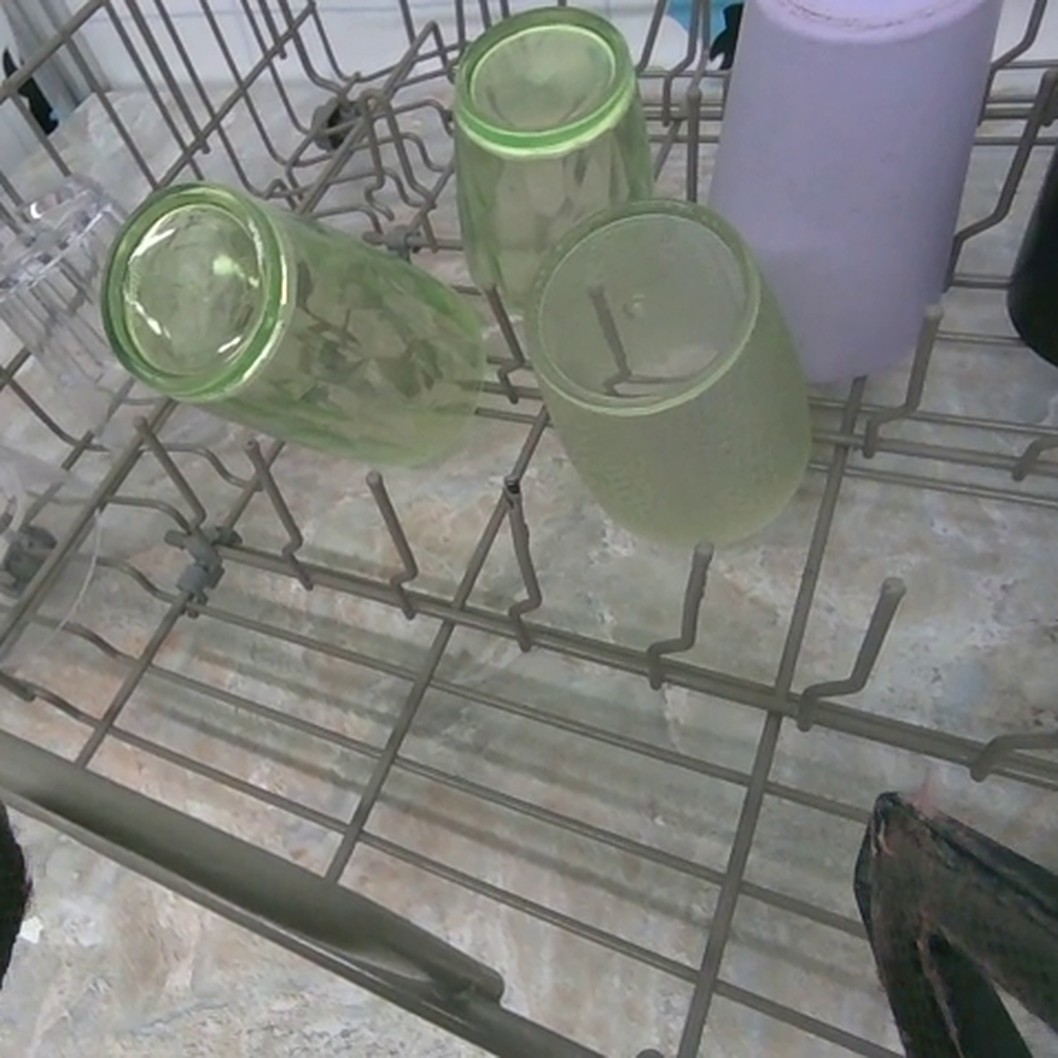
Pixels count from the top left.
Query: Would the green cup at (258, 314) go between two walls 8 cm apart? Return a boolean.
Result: true
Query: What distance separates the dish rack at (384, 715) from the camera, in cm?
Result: 32.4 cm
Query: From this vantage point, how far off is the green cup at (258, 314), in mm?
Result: 244 mm
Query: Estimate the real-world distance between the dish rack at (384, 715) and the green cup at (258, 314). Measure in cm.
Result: 15.6 cm
